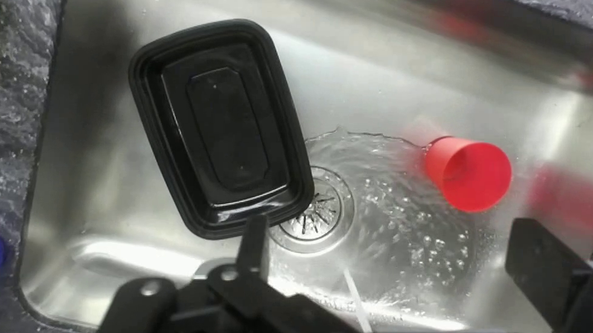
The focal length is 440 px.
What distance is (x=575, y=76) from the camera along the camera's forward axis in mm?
491

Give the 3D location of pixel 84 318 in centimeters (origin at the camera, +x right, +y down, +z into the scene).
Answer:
(-20.1, 14.5, 42.4)

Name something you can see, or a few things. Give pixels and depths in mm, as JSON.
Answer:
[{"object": "sink", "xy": [370, 85], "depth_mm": 509}]

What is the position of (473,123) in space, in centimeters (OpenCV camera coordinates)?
(21.3, -5.2, 52.6)

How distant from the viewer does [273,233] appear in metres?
0.554

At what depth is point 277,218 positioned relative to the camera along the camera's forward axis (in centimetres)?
49.0

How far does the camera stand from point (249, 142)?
51.4 cm

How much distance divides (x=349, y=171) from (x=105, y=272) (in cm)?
30.4

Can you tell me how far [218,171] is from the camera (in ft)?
1.708

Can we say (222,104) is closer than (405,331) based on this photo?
Yes

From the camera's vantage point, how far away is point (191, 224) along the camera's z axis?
1.585 ft

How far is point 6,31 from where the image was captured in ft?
1.103

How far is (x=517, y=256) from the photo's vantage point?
152 millimetres

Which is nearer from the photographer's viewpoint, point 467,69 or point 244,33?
point 244,33

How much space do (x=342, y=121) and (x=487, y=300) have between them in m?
0.323

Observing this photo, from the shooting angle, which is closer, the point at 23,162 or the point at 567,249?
the point at 567,249

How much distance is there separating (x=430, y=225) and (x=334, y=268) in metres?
0.136

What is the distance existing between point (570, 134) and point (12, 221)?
58.3cm
